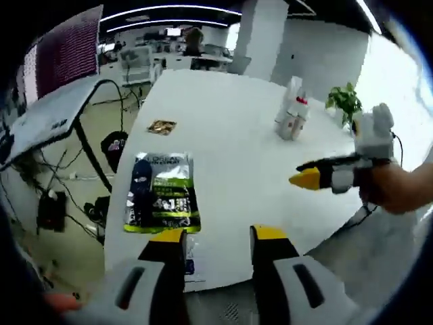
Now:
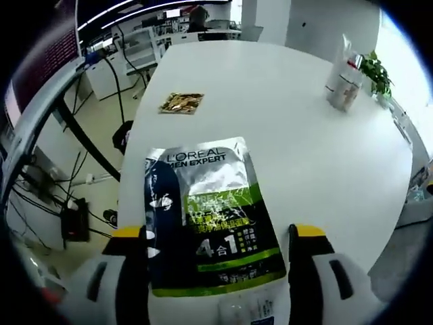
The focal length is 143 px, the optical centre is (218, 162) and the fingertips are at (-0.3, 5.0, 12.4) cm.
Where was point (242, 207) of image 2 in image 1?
[182, 188]
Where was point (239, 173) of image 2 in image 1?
[185, 171]
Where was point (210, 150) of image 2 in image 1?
[171, 157]
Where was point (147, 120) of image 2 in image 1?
[138, 136]
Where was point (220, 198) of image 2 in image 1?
[172, 182]
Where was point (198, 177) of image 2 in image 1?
[163, 170]
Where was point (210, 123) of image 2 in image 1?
[176, 143]
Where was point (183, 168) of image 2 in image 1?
[155, 165]
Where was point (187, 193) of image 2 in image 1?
[155, 177]
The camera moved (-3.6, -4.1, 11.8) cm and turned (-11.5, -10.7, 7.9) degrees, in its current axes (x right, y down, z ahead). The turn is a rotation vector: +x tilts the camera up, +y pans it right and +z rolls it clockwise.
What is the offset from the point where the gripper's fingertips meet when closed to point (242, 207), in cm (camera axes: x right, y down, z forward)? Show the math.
Match in image 1: (182, 188)
Lens distortion: small
Corrected for the turn = (182, 188) rotated by (11.5, 10.7, -7.9) degrees = (212, 161)
Shift in y = 161 - 207 = -46 px
Pixels from centre = 161 - 162 = -1 px
Depth = (focal length * move down - pixels from centre * move ahead) / shift = (143 * (-4.1) - (-1) * 11.8) / (-46) = (-586.3 - (-11.8)) / (-46) = -574.5 / (-46) = 12.5 cm
Right of the camera: about 2.2 cm
Down from the camera: about 4.1 cm
Offset = (right, down, depth) - fingertips = (2.2, 4.1, 12.5) - (-0.3, 5.0, 12.4) = (2.5, -0.9, 0.1) cm
Between the fingers? maybe
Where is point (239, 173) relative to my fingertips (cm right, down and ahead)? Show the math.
Match in image 1: (185, 171)
Lens distortion: too large to triangulate
Depth by eye: about 14.5 cm
Right of the camera = (x - centre x) * depth / focal length = (239 - 218) * 14.5 / 143 = 2.1 cm
Down from the camera = (y - centre y) * depth / focal length = (173 - 162) * 14.5 / 143 = 1.1 cm
Offset = (right, down, depth) - fingertips = (2.1, 1.1, 14.5) - (-0.3, 5.0, 12.4) = (2.4, -3.9, 2.1) cm
Between the fingers? no
